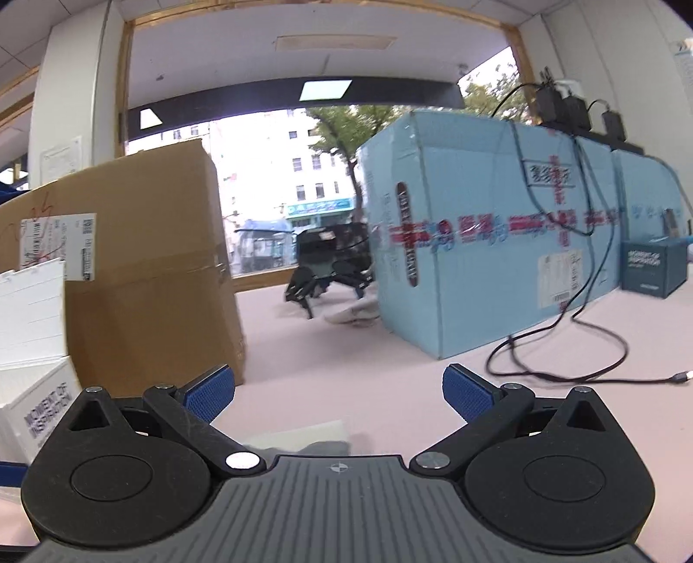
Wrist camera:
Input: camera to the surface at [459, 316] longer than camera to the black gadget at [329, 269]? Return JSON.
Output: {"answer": false}
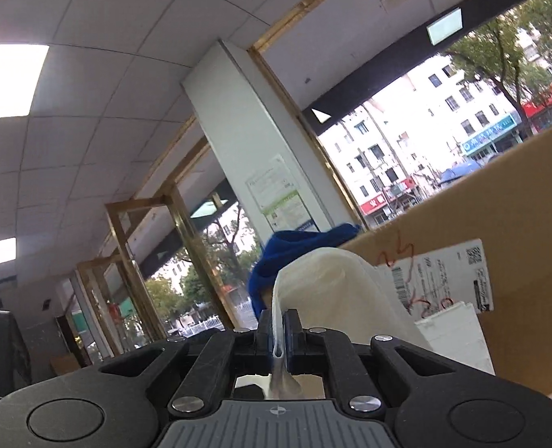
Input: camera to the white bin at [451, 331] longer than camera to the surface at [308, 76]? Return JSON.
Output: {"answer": false}
